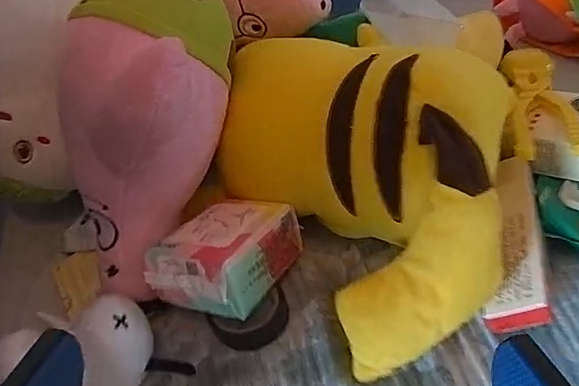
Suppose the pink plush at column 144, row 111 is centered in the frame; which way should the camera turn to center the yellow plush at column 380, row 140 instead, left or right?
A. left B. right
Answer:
B.
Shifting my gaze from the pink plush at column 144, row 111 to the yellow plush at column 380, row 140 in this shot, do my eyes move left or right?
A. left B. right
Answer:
B.
